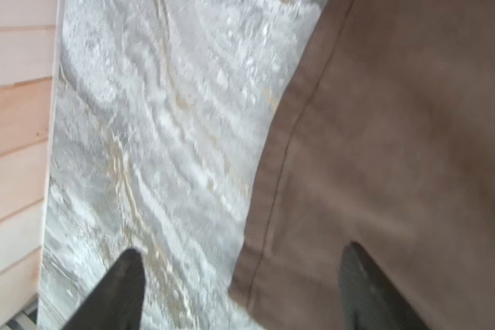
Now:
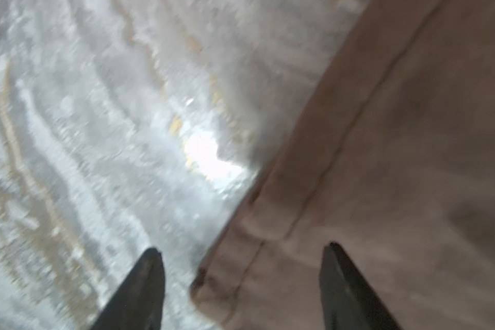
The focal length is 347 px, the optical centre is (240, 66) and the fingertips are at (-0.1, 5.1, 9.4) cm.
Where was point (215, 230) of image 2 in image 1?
[238, 248]
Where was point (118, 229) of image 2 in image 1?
[189, 251]
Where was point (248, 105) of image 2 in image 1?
[244, 171]
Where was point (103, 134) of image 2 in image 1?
[176, 192]
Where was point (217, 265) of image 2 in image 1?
[238, 271]
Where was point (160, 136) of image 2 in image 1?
[204, 192]
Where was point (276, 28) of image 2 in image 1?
[250, 127]
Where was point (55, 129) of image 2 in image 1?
[152, 191]
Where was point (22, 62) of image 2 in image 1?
[135, 155]
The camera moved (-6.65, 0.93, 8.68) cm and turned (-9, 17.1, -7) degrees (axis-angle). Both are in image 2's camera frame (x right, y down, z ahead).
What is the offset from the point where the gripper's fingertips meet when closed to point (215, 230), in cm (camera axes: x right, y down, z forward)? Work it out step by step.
Same point in image 1: (238, 248)
Lens distortion: small
Without the rotation = (238, 248) rotated by (9, -17.1, 7) degrees = (116, 183)
Shift in x = 116 - 215 = -99 px
Pixels from centre = 116 - 240 = -124 px
Depth = (focal length * move right - pixels from centre * move ahead) / shift = (347 * (-6.65) - (-124) * 8.68) / (-99) = (-2307.55 - (-1076.32)) / (-99) = -1231.23 / (-99) = 12.4 cm
Right of the camera: about -0.9 cm
Down from the camera: about 5.4 cm
From the fingertips = (right, down, depth) - fingertips = (-0.9, 5.4, 12.4) - (-0.1, 5.1, 9.4) = (-0.8, 0.3, 3.0) cm
If I closed now, would that point be between the fingertips? no
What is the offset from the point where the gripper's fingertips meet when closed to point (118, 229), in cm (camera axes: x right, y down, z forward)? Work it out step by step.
Same point in image 1: (189, 251)
Lens distortion: small
Without the rotation = (189, 251) rotated by (9, -17.1, 7) degrees = (62, 186)
Shift in x = 62 - 118 = -56 px
Pixels from centre = 62 - 240 = -178 px
Depth = (focal length * move right - pixels from centre * move ahead) / shift = (347 * (-6.65) - (-178) * 8.68) / (-56) = (-2307.55 - (-1545.04)) / (-56) = -762.51 / (-56) = 13.6 cm
Right of the camera: about -4.8 cm
Down from the camera: about 5.9 cm
From the fingertips = (right, down, depth) - fingertips = (-4.8, 5.9, 13.6) - (-0.1, 5.1, 9.4) = (-4.7, 0.8, 4.2) cm
If I closed now, would that point be between the fingertips? no
